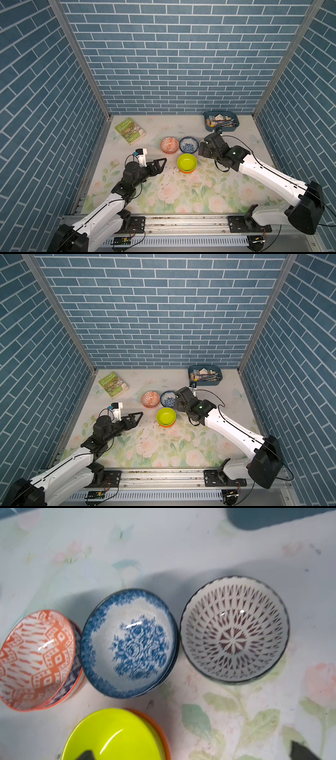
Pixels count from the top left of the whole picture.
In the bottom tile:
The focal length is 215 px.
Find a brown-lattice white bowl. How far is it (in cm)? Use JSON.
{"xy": [234, 629], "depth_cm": 27.8}
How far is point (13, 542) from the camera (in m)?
0.450
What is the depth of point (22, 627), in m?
0.286
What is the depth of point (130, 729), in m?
0.248
